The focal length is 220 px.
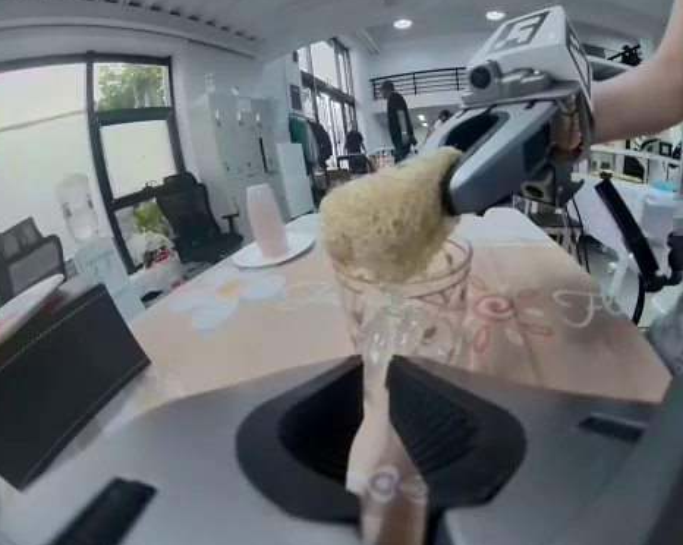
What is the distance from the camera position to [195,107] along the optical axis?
65.01 inches

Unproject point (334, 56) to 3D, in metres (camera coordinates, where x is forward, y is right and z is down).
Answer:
(3.553, -0.323, -4.689)

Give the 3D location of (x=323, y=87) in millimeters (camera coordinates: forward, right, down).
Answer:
(3516, -482, -3627)

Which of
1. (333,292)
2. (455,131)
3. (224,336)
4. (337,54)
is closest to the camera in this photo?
(455,131)

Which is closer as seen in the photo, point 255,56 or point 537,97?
point 537,97

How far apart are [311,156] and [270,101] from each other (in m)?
0.95

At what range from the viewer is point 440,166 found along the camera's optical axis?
9.9 cm

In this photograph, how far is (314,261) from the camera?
35.4 cm

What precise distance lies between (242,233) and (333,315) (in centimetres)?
220.4

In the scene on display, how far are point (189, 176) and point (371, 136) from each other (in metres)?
4.12

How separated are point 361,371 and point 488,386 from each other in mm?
59

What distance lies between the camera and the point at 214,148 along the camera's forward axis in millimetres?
1775

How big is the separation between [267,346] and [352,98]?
5.67 meters

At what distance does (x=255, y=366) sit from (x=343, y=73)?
583.4cm

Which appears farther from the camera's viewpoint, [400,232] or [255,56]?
[255,56]

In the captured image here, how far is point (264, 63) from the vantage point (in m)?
2.26

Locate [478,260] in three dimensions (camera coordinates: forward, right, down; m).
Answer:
(0.263, 0.185, -0.014)

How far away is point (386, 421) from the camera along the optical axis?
12.6cm

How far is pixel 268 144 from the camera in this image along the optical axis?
2284 millimetres

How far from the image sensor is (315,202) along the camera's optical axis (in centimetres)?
321.7

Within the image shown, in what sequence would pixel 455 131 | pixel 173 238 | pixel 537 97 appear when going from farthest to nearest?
pixel 173 238 > pixel 455 131 > pixel 537 97

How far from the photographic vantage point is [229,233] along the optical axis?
2.05 m
